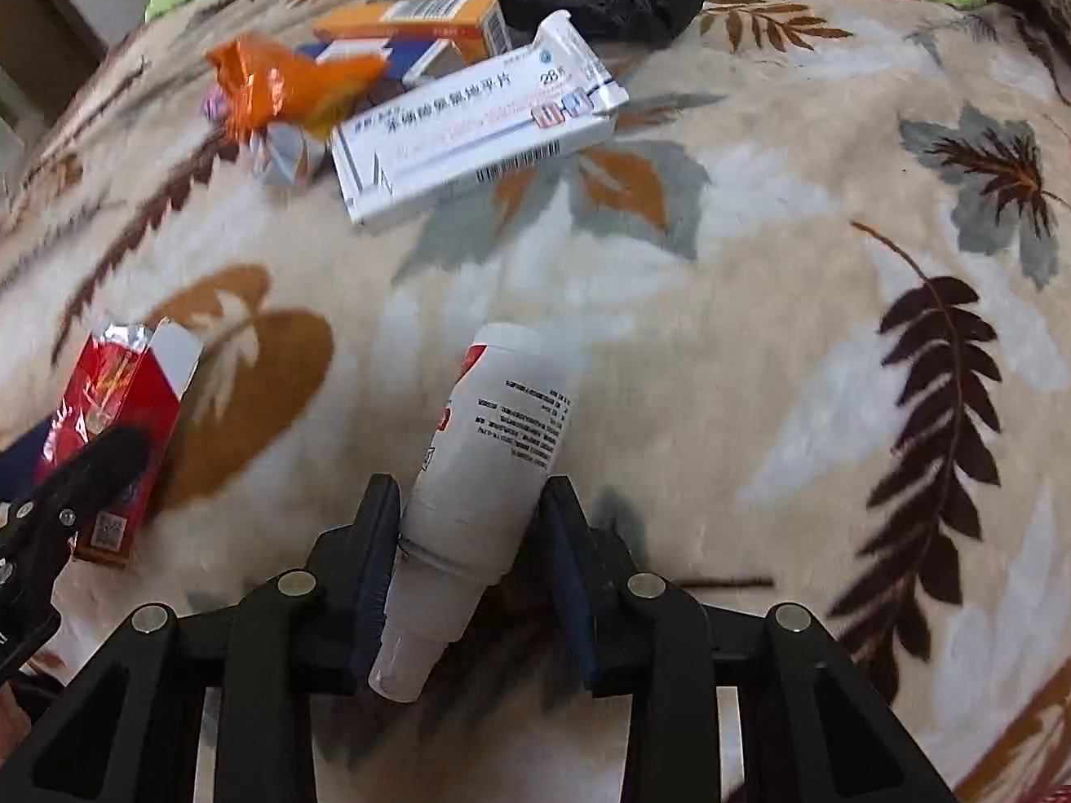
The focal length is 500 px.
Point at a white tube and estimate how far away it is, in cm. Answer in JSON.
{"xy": [490, 457], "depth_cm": 10.7}
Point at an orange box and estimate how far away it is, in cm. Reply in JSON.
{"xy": [472, 24], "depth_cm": 19.0}
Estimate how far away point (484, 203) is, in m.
0.192
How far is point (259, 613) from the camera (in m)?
0.065
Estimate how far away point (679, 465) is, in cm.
12.6
